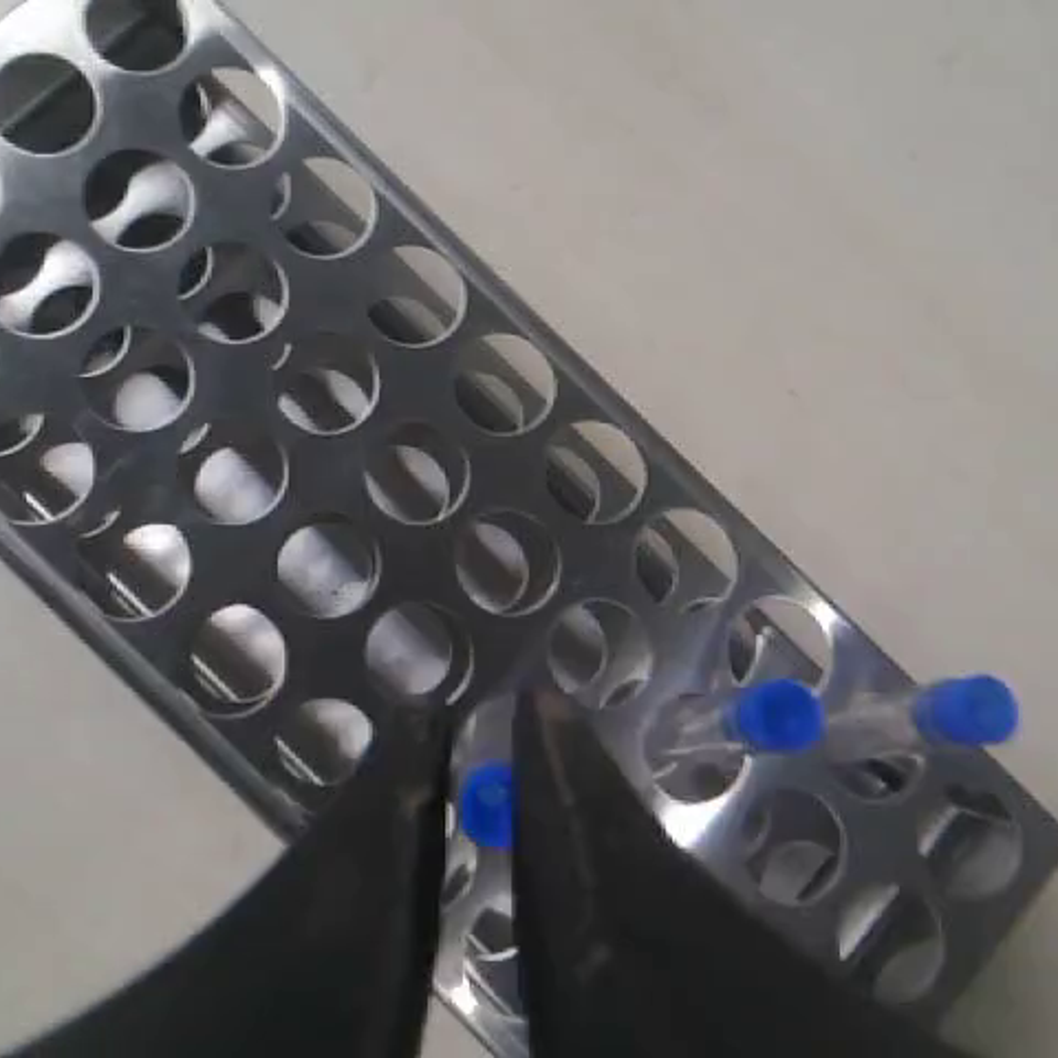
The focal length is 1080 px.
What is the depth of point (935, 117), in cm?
33.7
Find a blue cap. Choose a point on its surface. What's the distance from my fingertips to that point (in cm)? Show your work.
Where the fingertips would meet: at (485, 772), depth ≈ 12.0 cm
Blue cap: at (774, 717), depth ≈ 18.4 cm
Forward = object depth - fingertip depth = 18.4 - 12.0 = 6.4 cm
Right of the fingertips ≈ 4.8 cm
Down from the fingertips ≈ 0.8 cm
Total distance = √(forward² + right² + down²) = √(6.4² + 4.8² + 0.8²) = 8.0 cm
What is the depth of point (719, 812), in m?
0.214
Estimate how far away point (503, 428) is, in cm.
22.5
